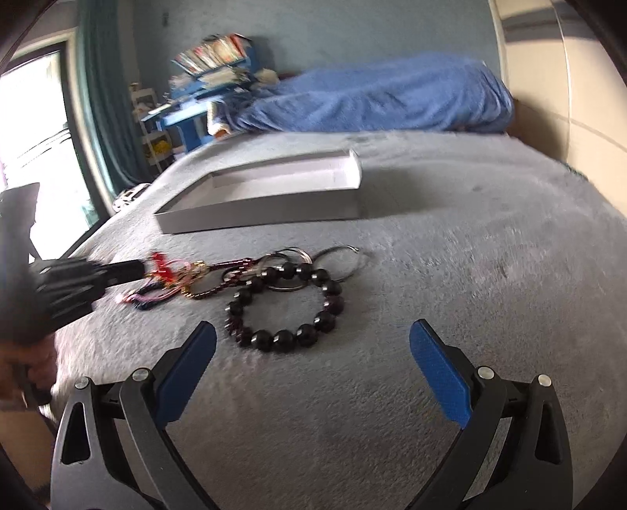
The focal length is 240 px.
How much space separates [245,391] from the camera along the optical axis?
0.408ft

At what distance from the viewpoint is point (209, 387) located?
12.7 centimetres

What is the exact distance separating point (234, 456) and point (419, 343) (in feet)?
0.367

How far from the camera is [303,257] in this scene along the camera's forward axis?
22.3cm

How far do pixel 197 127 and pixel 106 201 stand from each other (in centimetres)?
105.3

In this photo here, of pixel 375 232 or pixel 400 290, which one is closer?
pixel 400 290

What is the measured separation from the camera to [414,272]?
18.5 centimetres

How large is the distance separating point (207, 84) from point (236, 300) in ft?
4.852

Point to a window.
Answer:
(39,137)

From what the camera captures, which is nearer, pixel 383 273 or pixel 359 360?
pixel 359 360

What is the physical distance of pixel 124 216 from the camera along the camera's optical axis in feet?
1.403

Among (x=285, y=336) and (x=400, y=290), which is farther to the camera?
(x=400, y=290)

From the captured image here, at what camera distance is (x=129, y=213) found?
0.436 metres

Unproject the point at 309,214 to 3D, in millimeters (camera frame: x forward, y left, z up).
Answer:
(268, 1, 48)

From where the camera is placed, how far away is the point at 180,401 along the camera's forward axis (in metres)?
0.067

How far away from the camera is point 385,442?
0.089m

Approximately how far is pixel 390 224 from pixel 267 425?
21.9 centimetres

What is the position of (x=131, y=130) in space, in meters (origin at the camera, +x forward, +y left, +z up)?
(1.453, 1.567, 1.109)
